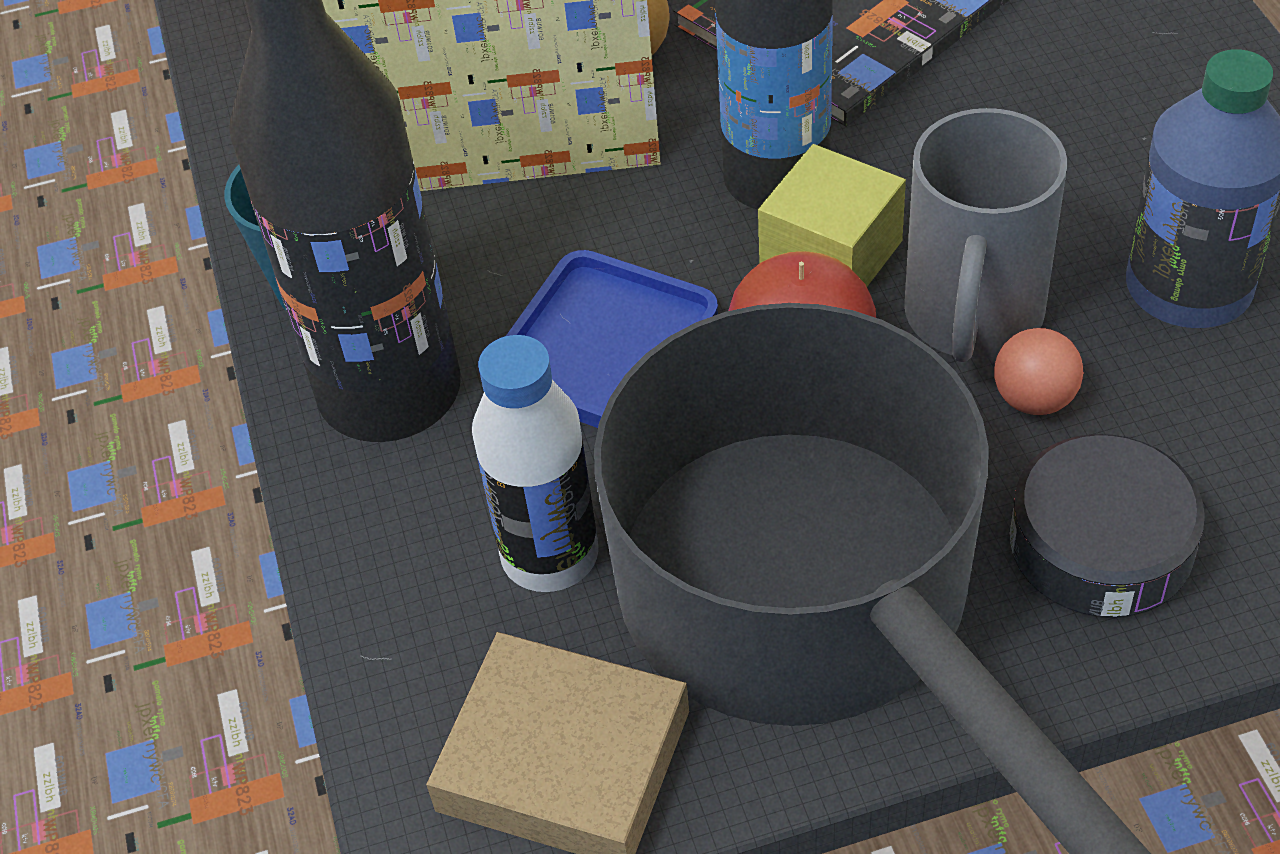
Operator: What's the distance between the block at x=835, y=212 and the ball at x=1038, y=371?
Robot: 14 centimeters
Operator: Work out how far the ball at x=1038, y=371 is from the camera's viewpoint.
Robot: 89 centimeters
Operator: What depth does the camera see the can at x=1106, y=525 at?
Robot: 84 centimeters
Operator: Is the camera closer to the pot at x=811, y=514 than to pixel x=11, y=476? Yes or no?
Robot: Yes
Operator: Say whether pixel x=667, y=44 sits closer to the lens than the block at x=835, y=212 does. Yes or no?
Robot: No
Operator: Check whether the distance from the camera to pixel x=1043, y=487 is below 70 centimeters. Yes or no?
Robot: No
